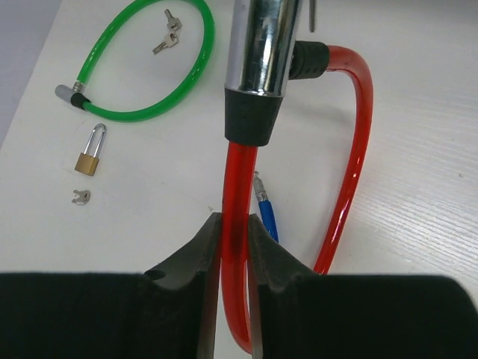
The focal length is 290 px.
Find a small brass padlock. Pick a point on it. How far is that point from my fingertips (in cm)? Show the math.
Where the fingertips would meet: pixel (233, 220), depth ≈ 14.9 cm
Small brass padlock: pixel (87, 164), depth ≈ 39.1 cm
Ahead = object depth − fingertip depth = 39.1 − 14.9 = 24.2 cm
Right of the fingertips ≈ -20.6 cm
Down from the fingertips ≈ -4.5 cm
Distance = √(ahead² + right² + down²) = √(24.2² + (-20.6)² + (-4.5)²) = 32.1 cm
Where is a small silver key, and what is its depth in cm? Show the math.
Position in the image: (172, 40)
Edges: (156, 54), (176, 34)
Apparent size = √((176 − 156)² + (54 − 34)²) = 28 px
Actual size ≈ 3.7 cm
Depth = focal length × actual size ÷ apparent size = 290 × 3.7 ÷ 28 = 38.3 cm
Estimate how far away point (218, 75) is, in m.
0.34
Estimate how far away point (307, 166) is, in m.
0.28
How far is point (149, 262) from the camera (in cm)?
33.9
